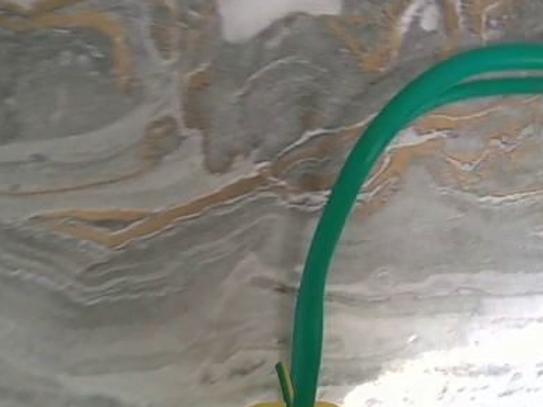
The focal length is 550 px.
**Question:** Give me the depth of point [504, 221].
A. 10.6 cm
B. 27.9 cm
C. 17.2 cm
D. 45.2 cm
**Answer:** A. 10.6 cm

**Question:** Give the depth of point [30, 148] relative to the camera.
A. 10.1 cm
B. 17.3 cm
**Answer:** A. 10.1 cm

**Question:** i need the depth for point [382, 204]
A. 5.6 cm
B. 10.5 cm
**Answer:** B. 10.5 cm

**Question:** Please compute the straight-line distance between point [30, 148] and point [504, 221].
A. 15.6 cm
B. 27.0 cm
C. 9.0 cm
**Answer:** C. 9.0 cm

**Question:** What's the distance from my viewpoint to point [25, 357]?
A. 10.7 cm
B. 7.4 cm
C. 3.6 cm
D. 5.2 cm
**Answer:** A. 10.7 cm

**Question:** What depth does the camera see point [340, 163] at?
A. 10.3 cm
B. 2.5 cm
C. 5.0 cm
D. 21.3 cm
**Answer:** A. 10.3 cm

**Question:** Report the depth value at point [100, 338].
A. 7.3 cm
B. 10.7 cm
C. 15.6 cm
**Answer:** B. 10.7 cm

